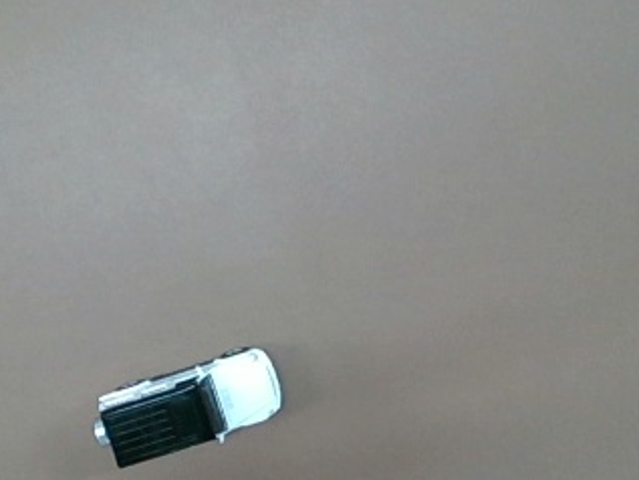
Operator: need width of the car at pixel <168, 414>
A) 51 millimeters
B) 27 millimeters
Robot: A) 51 millimeters
Operator: Work out how long the car at pixel <168, 414> is.
A) 66 millimeters
B) 129 millimeters
Robot: B) 129 millimeters
